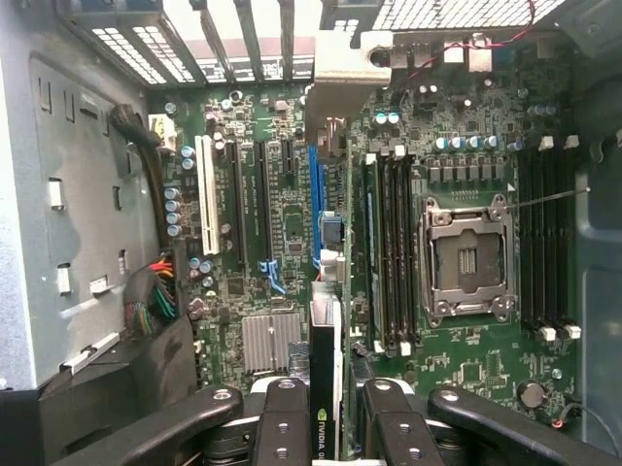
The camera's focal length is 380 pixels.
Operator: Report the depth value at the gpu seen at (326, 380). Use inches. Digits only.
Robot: 4.8
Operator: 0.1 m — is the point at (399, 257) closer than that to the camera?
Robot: Nope
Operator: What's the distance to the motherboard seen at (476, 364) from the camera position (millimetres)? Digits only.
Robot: 308
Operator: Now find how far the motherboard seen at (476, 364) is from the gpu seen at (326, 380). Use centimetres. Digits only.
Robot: 23.3
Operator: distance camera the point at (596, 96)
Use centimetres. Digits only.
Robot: 27.4
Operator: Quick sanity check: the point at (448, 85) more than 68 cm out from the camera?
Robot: Nope
